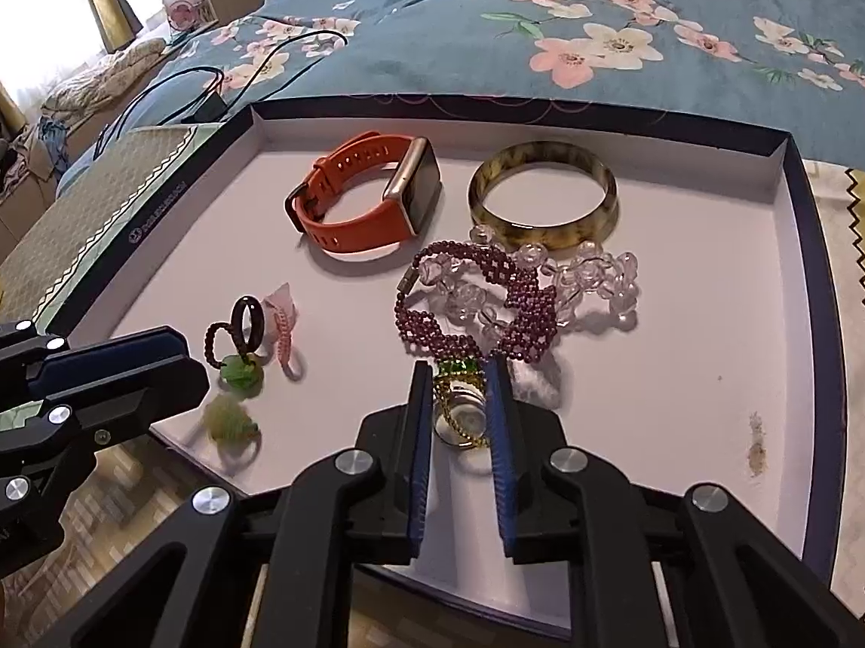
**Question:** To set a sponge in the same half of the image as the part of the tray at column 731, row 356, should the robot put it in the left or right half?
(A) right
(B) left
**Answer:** A

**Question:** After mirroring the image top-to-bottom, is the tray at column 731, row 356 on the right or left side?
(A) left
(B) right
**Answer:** B

